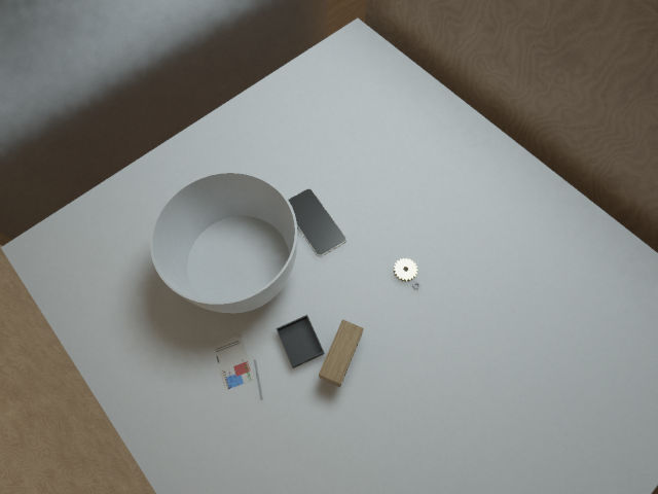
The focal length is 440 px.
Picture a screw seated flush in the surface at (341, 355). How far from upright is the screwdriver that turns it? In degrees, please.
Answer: 0 deg
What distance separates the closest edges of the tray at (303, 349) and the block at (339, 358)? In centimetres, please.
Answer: 0.9 cm
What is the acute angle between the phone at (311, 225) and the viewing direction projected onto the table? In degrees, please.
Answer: 32 deg
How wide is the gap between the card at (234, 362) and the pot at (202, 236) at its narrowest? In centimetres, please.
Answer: 4.1 cm
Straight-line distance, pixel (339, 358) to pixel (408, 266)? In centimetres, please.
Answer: 23.2 cm
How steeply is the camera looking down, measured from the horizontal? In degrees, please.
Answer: 66 deg
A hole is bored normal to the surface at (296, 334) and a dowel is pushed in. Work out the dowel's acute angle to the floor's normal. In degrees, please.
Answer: 0 deg
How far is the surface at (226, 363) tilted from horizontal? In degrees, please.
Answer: 0 deg
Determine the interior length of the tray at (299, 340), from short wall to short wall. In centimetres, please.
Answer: 7.1 cm
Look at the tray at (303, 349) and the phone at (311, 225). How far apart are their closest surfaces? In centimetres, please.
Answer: 12.3 cm
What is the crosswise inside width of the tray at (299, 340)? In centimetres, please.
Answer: 5.8 cm
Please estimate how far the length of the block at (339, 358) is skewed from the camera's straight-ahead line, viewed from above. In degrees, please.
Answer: 24 deg
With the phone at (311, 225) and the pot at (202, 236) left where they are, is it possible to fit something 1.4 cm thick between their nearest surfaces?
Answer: yes
